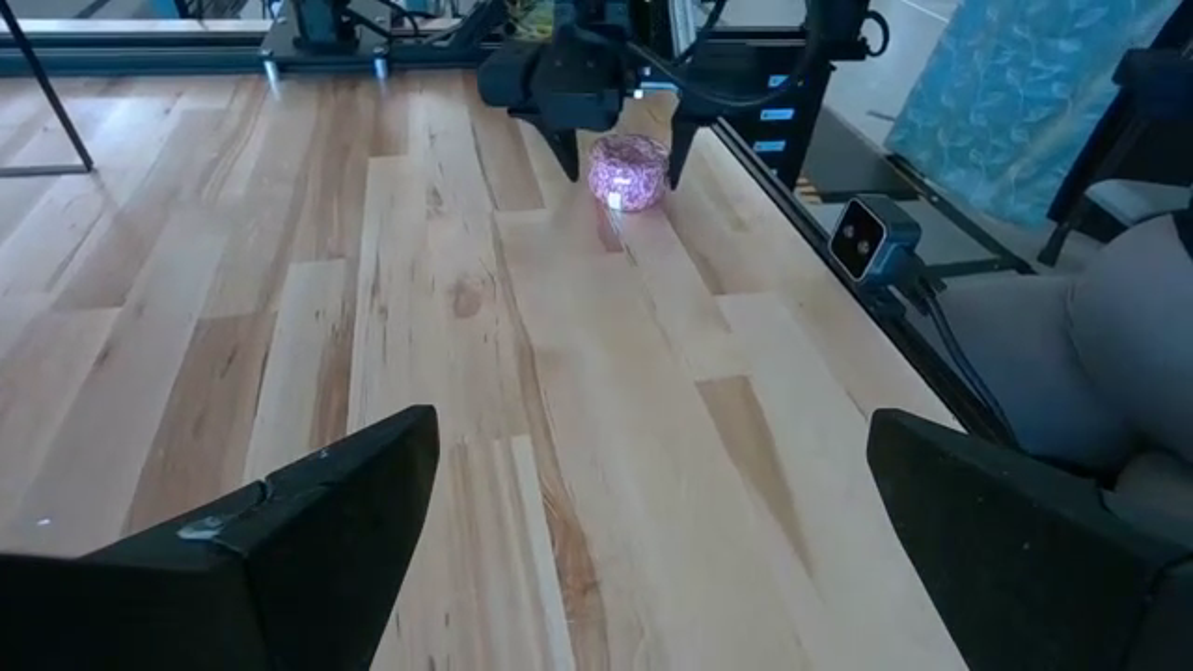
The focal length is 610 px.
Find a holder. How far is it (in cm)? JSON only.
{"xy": [630, 170], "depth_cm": 44.2}
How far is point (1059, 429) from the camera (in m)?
0.685
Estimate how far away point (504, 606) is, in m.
0.242
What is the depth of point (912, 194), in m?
2.452
